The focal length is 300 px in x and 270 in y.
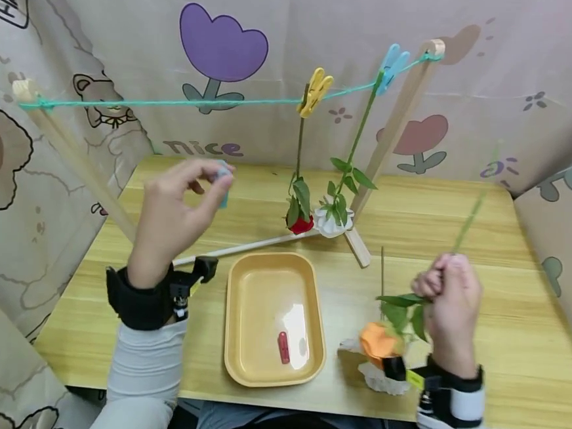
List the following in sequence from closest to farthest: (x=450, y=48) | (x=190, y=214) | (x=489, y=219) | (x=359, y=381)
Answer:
(x=190, y=214) < (x=450, y=48) < (x=359, y=381) < (x=489, y=219)

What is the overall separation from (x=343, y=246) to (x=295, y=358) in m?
0.270

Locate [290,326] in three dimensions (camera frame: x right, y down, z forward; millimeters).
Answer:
(8, 227, 556)

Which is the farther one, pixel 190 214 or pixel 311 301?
pixel 311 301

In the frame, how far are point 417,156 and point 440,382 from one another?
55.9 cm

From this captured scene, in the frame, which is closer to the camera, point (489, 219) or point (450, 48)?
point (450, 48)

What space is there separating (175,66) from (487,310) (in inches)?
30.88

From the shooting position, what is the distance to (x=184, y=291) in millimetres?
308

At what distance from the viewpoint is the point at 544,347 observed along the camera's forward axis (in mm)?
557

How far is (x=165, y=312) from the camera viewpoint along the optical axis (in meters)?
0.306

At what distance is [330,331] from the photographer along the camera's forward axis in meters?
0.571

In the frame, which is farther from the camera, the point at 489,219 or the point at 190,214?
the point at 489,219

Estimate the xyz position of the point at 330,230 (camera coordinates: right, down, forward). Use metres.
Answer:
(0.086, 0.033, 0.572)

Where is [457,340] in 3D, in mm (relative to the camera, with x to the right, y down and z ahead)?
(188, 152, 332)

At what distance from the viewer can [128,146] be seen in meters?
0.746

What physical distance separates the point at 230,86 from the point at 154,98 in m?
0.162

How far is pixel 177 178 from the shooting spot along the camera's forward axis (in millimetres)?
264

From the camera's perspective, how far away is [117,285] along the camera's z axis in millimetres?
291

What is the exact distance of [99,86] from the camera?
58.2cm

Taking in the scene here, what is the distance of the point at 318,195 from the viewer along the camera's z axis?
87.6 centimetres

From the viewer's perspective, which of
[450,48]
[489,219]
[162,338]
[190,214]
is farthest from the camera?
[489,219]

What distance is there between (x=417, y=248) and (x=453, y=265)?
1.110ft

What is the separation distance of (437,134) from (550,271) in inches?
15.65
